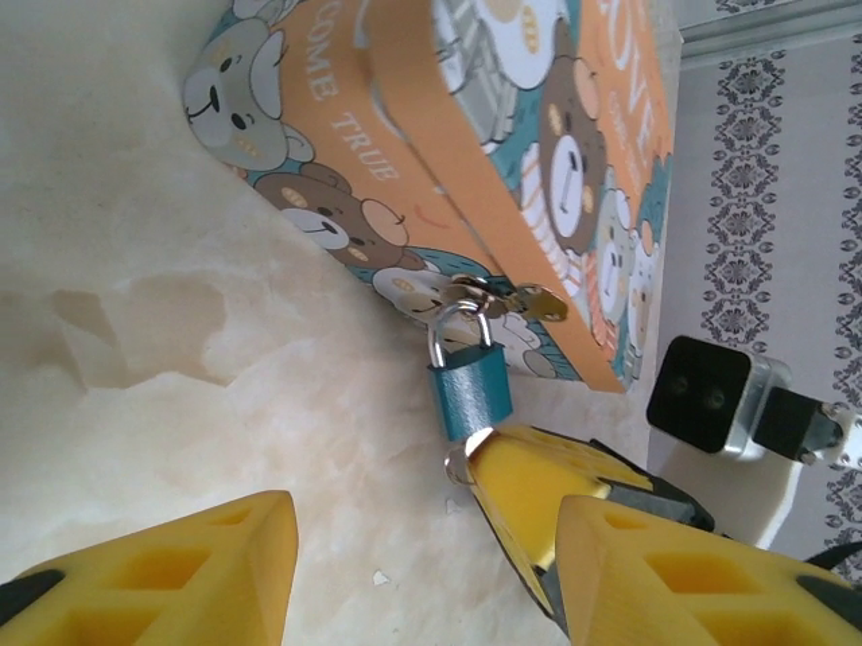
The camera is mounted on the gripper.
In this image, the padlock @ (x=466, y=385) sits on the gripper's right.
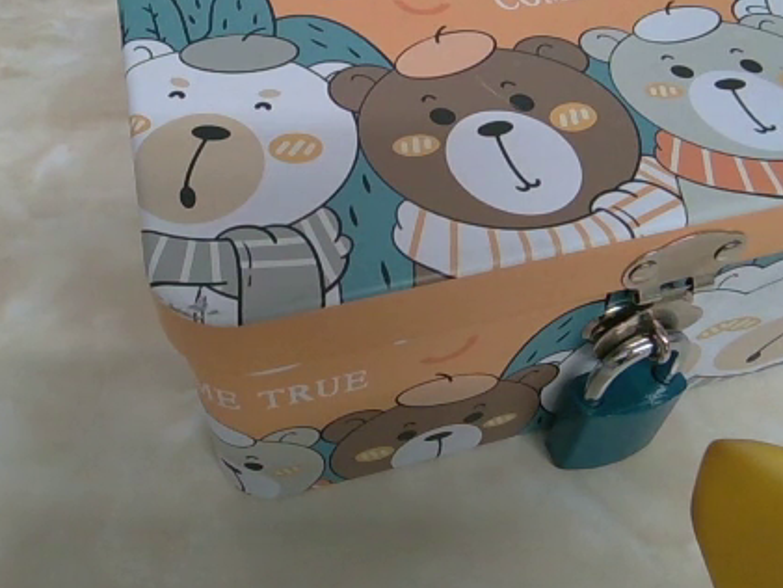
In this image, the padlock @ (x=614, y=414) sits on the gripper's right.
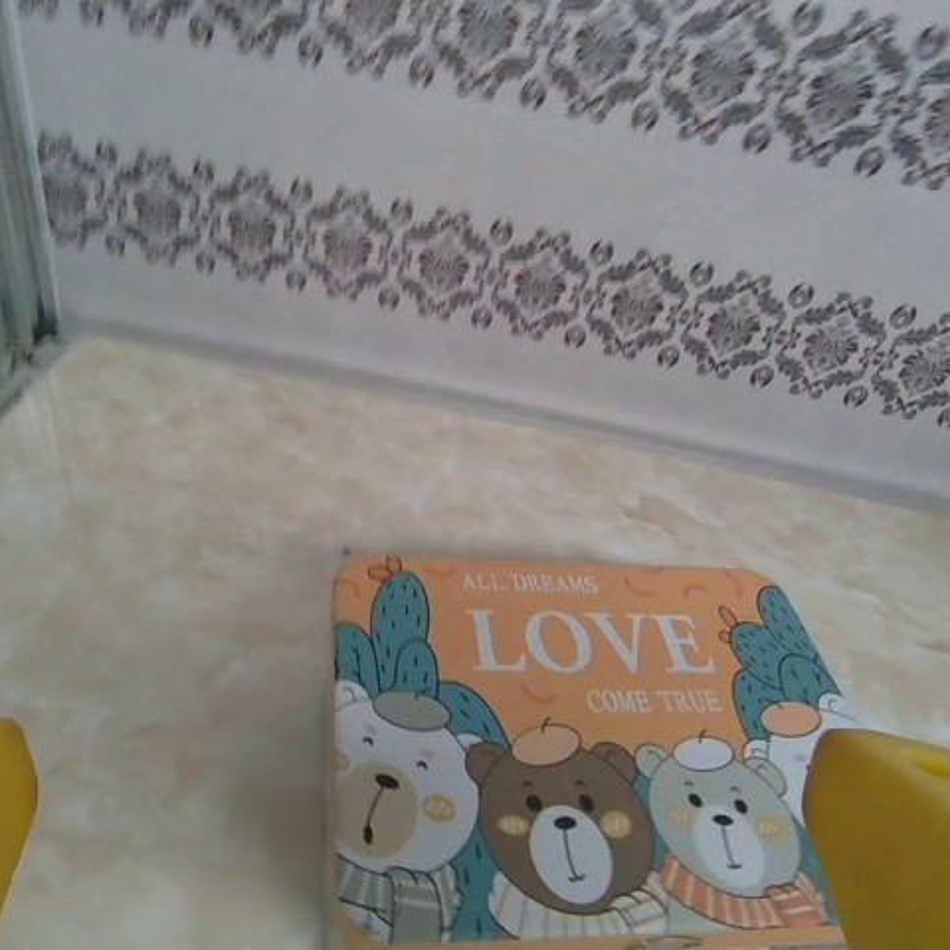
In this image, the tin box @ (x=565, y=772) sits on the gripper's right.
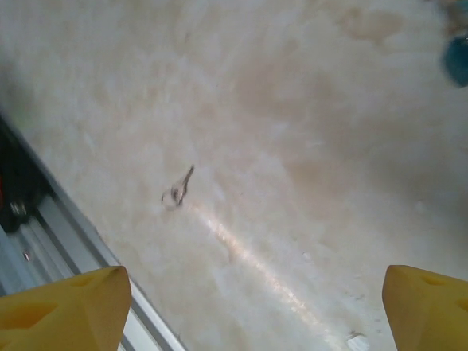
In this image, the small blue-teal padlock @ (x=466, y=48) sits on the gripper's right.
